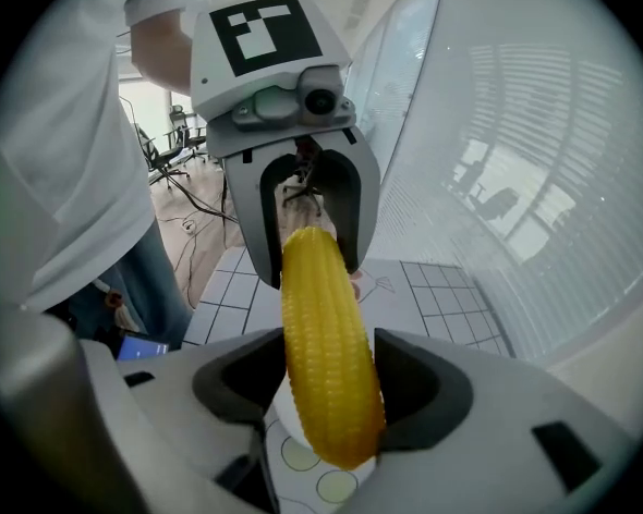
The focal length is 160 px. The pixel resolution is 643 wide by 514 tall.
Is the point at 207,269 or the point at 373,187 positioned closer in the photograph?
the point at 373,187

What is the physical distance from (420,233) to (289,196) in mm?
1444

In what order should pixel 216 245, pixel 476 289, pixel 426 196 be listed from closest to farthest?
1. pixel 476 289
2. pixel 426 196
3. pixel 216 245

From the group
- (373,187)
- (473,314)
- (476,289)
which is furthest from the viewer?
(476,289)

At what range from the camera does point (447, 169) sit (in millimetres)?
431

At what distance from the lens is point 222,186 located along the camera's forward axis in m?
1.749

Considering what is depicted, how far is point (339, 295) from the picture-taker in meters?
0.094

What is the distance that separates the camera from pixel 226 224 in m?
1.332

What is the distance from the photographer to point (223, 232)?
50.06 inches

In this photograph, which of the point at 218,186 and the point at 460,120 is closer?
the point at 460,120

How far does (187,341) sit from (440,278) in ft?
1.614

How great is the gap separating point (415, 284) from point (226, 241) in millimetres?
1333

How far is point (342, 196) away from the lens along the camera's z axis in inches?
5.17

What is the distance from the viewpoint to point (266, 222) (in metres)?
0.103

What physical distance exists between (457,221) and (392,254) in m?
0.413

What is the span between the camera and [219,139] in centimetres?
8.2

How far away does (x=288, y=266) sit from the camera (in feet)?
0.361

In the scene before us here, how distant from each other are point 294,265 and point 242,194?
0.184 feet

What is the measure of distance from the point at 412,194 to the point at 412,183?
54 millimetres

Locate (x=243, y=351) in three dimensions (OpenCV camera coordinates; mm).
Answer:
(-33, 40, 61)

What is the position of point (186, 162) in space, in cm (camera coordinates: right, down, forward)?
(-250.1, -169.8, 227.4)

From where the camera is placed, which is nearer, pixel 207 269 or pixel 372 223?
pixel 372 223

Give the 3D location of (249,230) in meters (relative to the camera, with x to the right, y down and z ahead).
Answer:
(-0.046, -0.017, 0.099)
